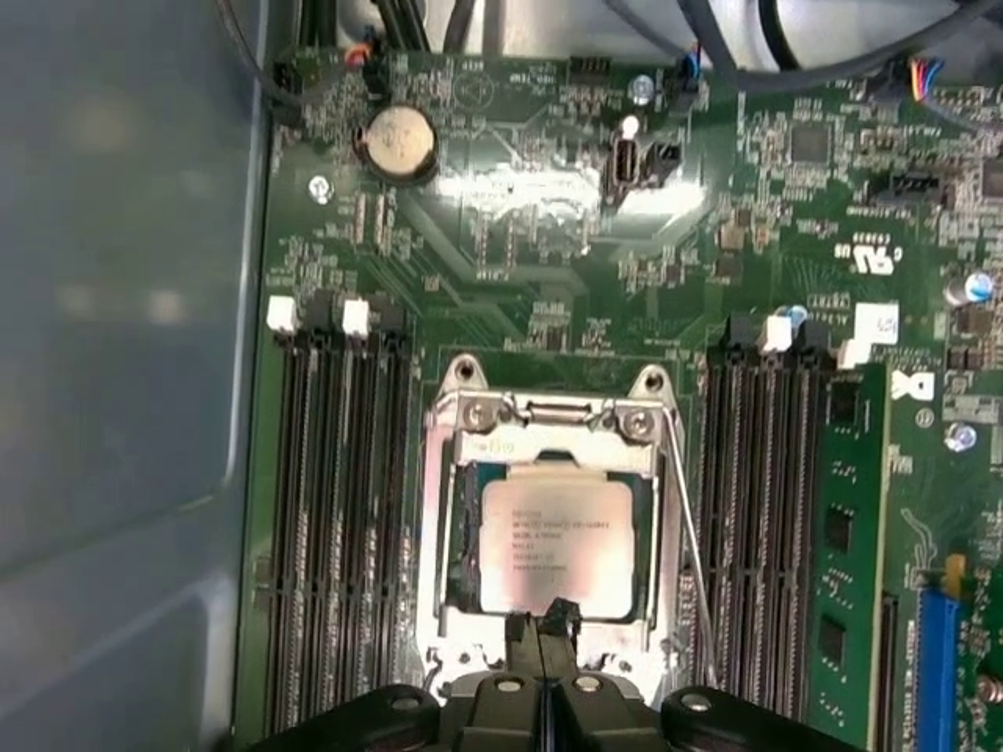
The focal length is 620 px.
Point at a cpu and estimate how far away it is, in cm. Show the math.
Location: (557, 541)
Edge pixels: (480, 536), (634, 543)
Apparent span = √((634 - 480)² + (543 - 536)²) = 154 px
Actual span ≈ 4.4 cm
Distance = focal length × actual span / apparent span = 620 × 4.4 / 154 = 17.7 cm
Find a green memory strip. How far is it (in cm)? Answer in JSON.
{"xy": [851, 535], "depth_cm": 16.3}
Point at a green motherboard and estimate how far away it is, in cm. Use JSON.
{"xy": [517, 220], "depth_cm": 18.8}
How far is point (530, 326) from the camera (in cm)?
18.8
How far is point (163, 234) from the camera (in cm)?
14.0
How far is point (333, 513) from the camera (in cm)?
18.4
